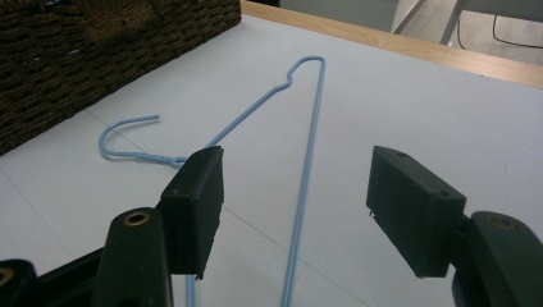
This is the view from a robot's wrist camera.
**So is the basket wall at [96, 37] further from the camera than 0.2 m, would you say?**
Yep

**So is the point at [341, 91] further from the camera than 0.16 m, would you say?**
Yep

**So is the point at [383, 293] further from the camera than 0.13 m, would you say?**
Yep

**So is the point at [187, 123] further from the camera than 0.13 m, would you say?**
Yep

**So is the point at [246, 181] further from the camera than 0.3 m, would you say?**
Nope

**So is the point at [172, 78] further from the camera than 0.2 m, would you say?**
Yep

